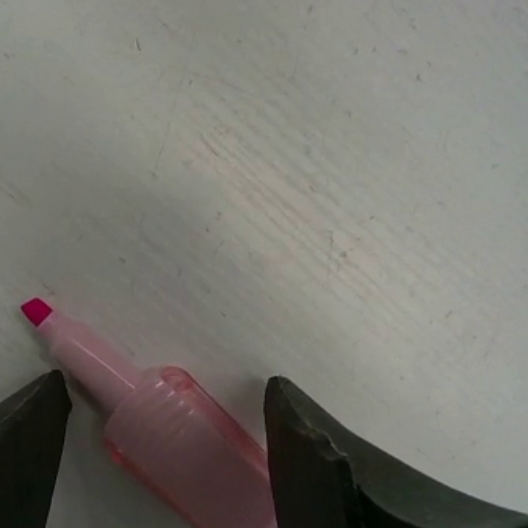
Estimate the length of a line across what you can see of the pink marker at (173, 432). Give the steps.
Actual size ~ 2.7 cm
Edge pixels: (134, 472), (210, 396)
Size in the image = sqrt((210 - 134)**2 + (472 - 396)**2) = 107 px
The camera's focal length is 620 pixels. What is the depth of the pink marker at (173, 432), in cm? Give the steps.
Distance from the camera = focal length * actual size / size in the image = 620 * 2.7 / 107 = 15.6 cm
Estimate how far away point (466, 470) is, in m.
0.160
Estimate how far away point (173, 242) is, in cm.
14.6
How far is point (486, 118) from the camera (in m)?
0.144
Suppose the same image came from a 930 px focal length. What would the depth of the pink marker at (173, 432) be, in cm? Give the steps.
Distance from the camera = focal length * actual size / size in the image = 930 * 2.7 / 107 = 23.5 cm
